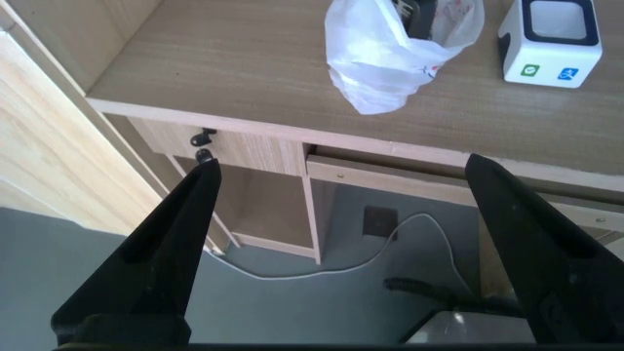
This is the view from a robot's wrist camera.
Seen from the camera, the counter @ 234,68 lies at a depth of 48 centimeters.
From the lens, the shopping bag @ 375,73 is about 36 centimeters away.
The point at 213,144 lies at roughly 52 centimeters from the camera.
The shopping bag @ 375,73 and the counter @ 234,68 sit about 23 centimeters from each other.
